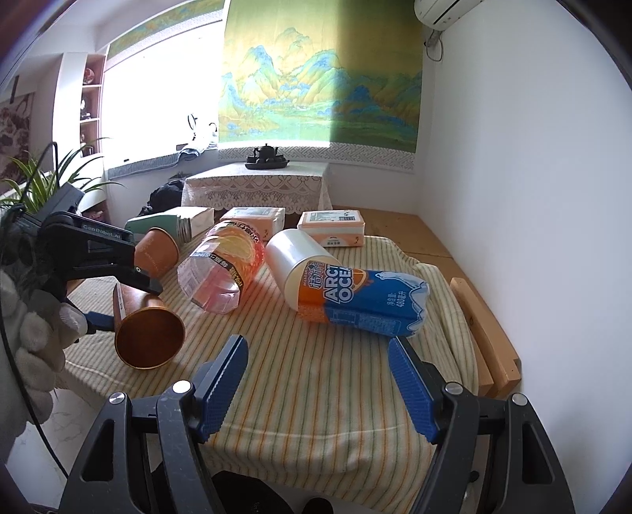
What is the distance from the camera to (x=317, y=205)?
43.10 inches

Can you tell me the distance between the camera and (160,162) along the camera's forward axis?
1.657m

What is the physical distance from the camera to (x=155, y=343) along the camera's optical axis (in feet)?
0.654

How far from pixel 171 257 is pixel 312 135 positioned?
1.567m

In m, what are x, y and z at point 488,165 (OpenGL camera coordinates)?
(0.769, 0.486, -0.814)

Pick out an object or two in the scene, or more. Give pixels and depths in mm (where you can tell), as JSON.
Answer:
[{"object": "blue-orange Arctic Ocean bottle", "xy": [355, 291], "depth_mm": 230}, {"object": "green flask", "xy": [162, 226]}, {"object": "pink-orange plastic bottle", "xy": [221, 268], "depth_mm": 240}, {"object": "striped tablecloth", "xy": [308, 379], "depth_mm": 206}]

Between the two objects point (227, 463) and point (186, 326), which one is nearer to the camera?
point (227, 463)

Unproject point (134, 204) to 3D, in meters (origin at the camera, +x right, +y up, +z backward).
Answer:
(-1.831, 0.696, -1.873)

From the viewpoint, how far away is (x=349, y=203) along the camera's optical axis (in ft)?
5.890

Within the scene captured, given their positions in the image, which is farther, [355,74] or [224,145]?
[224,145]

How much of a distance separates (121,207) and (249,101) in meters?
1.753

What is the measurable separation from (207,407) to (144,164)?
246.6cm

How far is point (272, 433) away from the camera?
0.160m

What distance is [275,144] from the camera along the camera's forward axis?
5.245ft

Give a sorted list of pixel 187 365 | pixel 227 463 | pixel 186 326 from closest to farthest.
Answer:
pixel 227 463
pixel 187 365
pixel 186 326

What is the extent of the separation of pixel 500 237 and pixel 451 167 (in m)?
0.631

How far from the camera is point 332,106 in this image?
1.421 metres

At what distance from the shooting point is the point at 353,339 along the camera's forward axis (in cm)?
25.2
